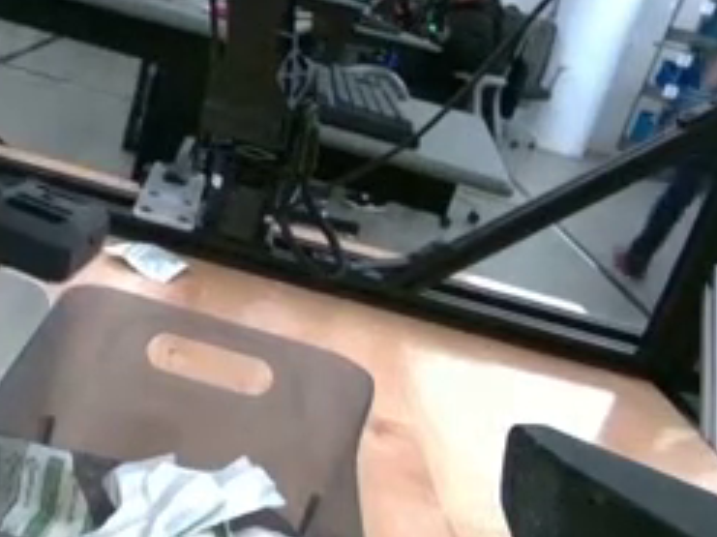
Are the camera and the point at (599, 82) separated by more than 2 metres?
Yep
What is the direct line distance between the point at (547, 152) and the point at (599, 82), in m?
~0.387 metres
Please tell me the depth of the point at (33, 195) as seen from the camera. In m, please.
0.298 metres.
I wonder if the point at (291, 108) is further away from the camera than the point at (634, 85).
Nope
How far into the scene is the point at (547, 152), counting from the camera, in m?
Roughly 4.624 metres from the viewpoint.
